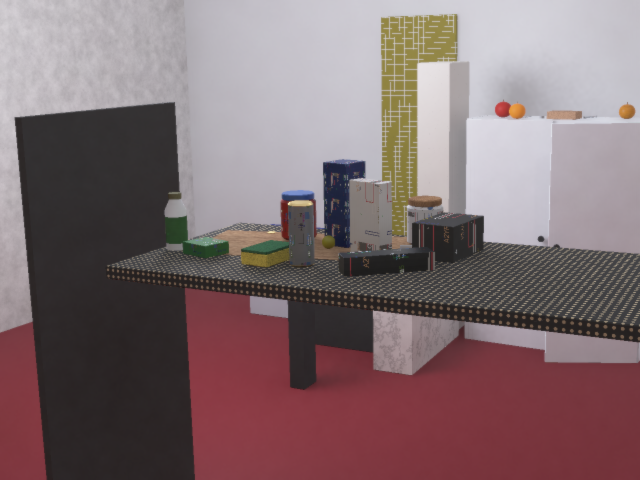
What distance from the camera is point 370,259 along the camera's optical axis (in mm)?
1815

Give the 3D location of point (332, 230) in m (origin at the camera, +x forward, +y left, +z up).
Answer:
(2.084, -0.029, 0.022)

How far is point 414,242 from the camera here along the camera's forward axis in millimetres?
1945

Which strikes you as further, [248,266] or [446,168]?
[446,168]

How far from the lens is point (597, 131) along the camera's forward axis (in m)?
3.56

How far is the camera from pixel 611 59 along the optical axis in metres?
4.19

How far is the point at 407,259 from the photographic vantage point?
6.010 feet

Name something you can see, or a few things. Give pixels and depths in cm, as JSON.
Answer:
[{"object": "box", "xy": [205, 247], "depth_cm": 198.8}]

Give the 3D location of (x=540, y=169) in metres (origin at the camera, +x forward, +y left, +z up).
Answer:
(3.783, -0.912, 0.292)

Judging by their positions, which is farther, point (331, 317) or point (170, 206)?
point (331, 317)

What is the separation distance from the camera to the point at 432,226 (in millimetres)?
1913

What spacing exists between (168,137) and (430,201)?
78.2cm

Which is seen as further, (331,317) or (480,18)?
(480,18)

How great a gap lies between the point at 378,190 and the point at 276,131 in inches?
130.43

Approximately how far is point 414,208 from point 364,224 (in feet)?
0.50

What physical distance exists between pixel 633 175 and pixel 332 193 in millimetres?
1940

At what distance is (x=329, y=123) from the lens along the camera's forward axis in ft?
16.36

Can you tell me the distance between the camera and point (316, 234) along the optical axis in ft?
7.16
